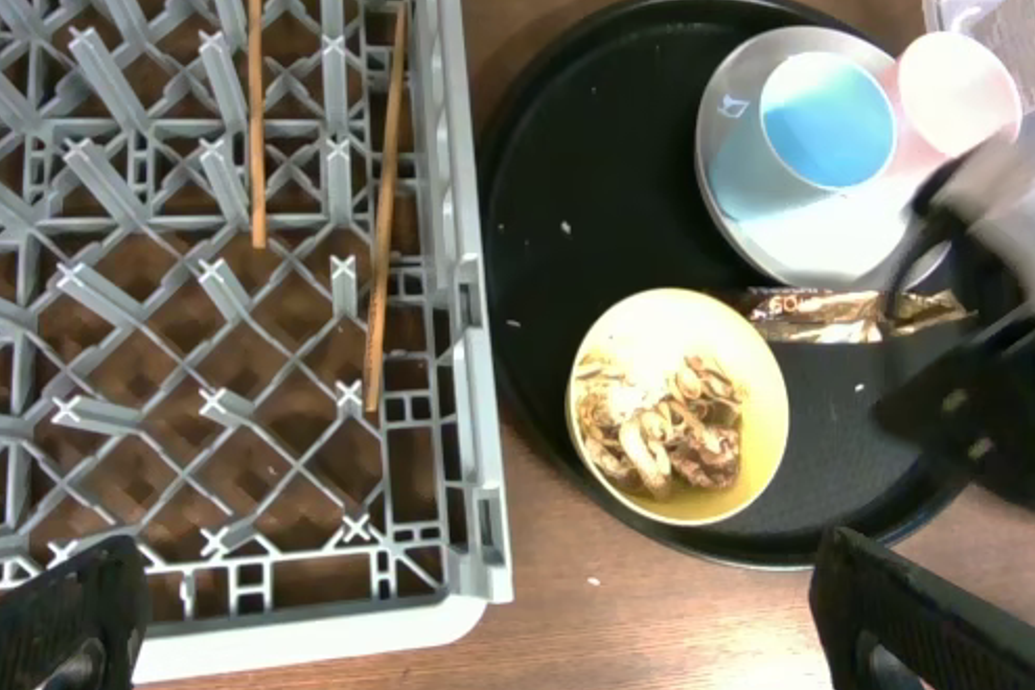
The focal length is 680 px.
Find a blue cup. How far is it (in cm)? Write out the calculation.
Position in the image: (829, 120)
Edges: (771, 74), (823, 200)
Span in the image = √((823 − 771)² + (200 − 74)²) = 136 px
Physical span ≈ 7.2 cm
Distance from the camera = focal length × physical span ÷ span in the image = 680 × 7.2 ÷ 136 = 36.0 cm
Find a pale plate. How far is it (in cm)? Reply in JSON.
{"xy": [814, 243], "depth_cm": 43.2}
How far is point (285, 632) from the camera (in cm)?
31.0
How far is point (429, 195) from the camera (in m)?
0.342
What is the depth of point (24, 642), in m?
0.070
